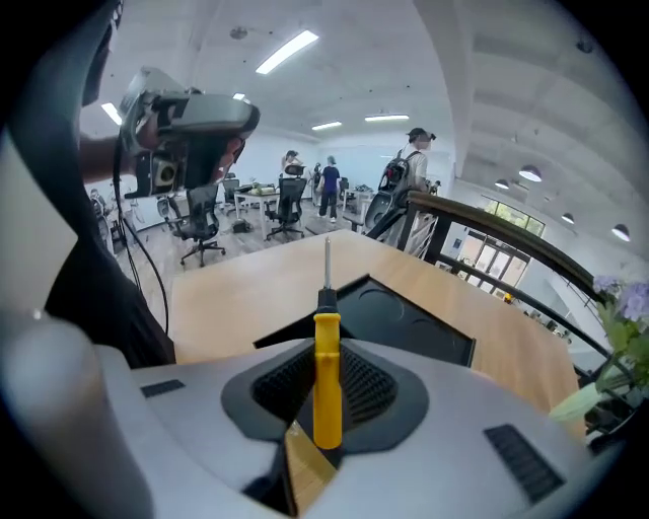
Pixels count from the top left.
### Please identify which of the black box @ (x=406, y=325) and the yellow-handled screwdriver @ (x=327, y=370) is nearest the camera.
the yellow-handled screwdriver

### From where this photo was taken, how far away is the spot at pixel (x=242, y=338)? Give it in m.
0.246 metres

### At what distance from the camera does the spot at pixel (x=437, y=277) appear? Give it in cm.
49.0 centimetres

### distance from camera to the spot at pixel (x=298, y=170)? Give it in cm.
206.5 centimetres

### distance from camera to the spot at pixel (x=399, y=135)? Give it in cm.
380.9 centimetres

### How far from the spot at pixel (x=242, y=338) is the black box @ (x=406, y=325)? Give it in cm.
28.9 centimetres

